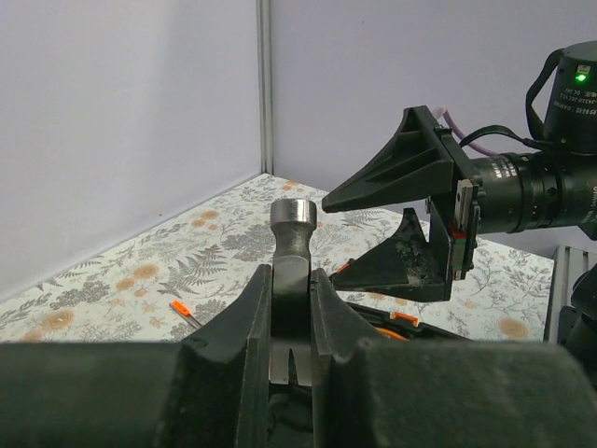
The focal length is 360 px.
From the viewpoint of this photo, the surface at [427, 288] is 25.5 centimetres away.
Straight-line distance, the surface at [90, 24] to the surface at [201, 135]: 30.0 centimetres.
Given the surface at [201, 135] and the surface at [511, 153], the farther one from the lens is the surface at [201, 135].
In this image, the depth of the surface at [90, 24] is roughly 55.9 centimetres.
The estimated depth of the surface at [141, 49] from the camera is 63.8 centimetres.
